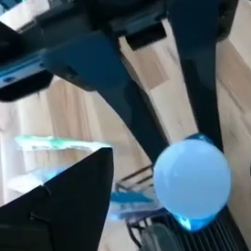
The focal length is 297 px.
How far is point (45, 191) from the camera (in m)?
0.07
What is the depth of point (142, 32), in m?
0.15
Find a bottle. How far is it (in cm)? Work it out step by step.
Location: (192, 179)
Edge pixels: (163, 151), (221, 208)
Span in the image = √((221 − 163)² + (208 − 151)²) = 81 px
Physical span ≈ 2.2 cm
Depth = focal length × physical span ÷ span in the image = 297 × 2.2 ÷ 81 = 8.1 cm
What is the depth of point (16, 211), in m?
0.06
